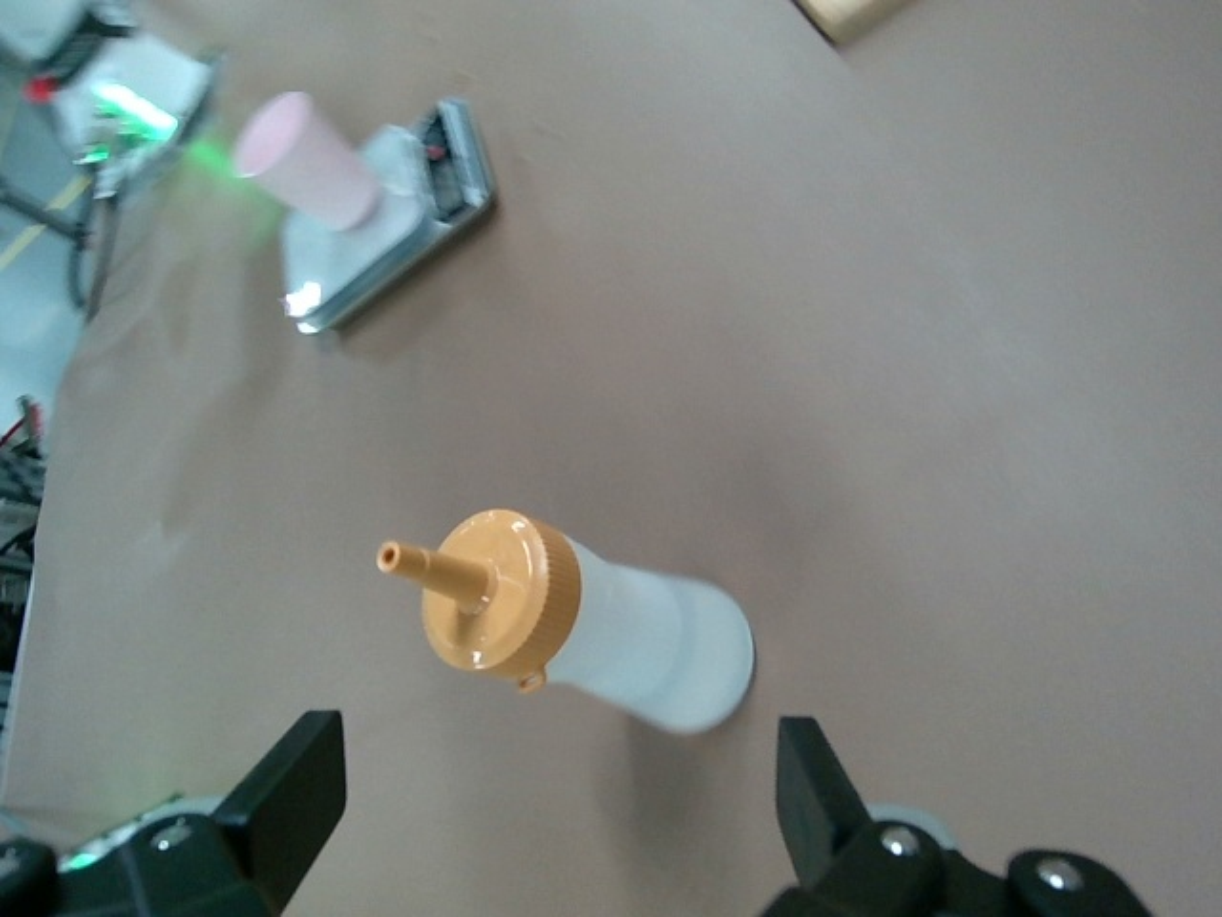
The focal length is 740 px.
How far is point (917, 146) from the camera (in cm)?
39.7
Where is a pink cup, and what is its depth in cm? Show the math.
Location: (291, 148)
Edges: (274, 194), (342, 138)
Size in pixels = √((342 - 274)² + (194 - 138)²) = 88 px
Actual size ≈ 6.7 cm
Distance = focal length × actual size / size in pixels = 740 × 6.7 / 88 = 56.3 cm
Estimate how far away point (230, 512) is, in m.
0.608
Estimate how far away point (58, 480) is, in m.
0.803
